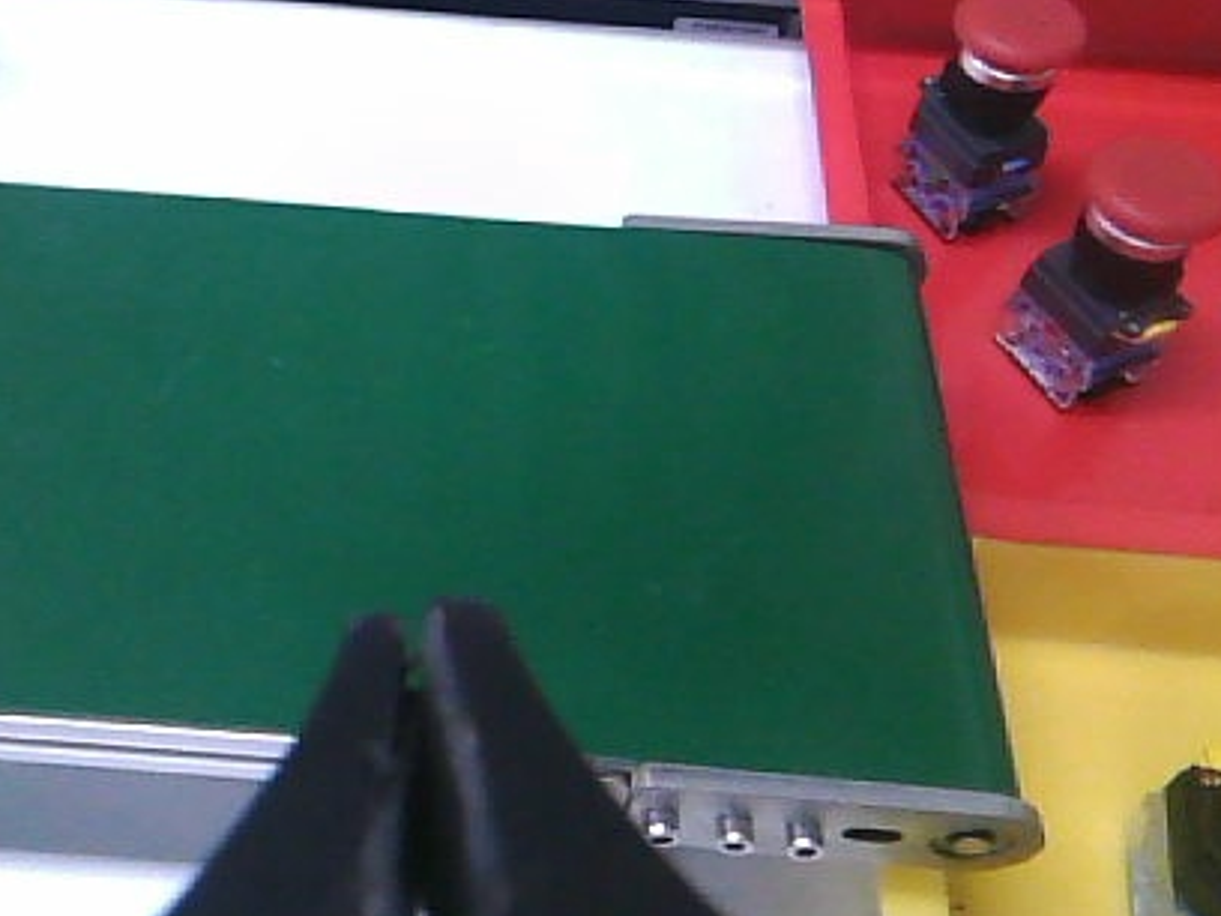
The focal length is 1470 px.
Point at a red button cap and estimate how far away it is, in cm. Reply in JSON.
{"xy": [1024, 28], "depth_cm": 43.0}
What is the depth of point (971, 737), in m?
0.298
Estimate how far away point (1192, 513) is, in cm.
41.3
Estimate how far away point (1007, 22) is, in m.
0.431
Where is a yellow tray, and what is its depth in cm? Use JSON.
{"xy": [1135, 657], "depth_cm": 38.3}
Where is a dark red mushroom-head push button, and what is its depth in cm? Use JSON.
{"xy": [977, 133], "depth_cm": 45.3}
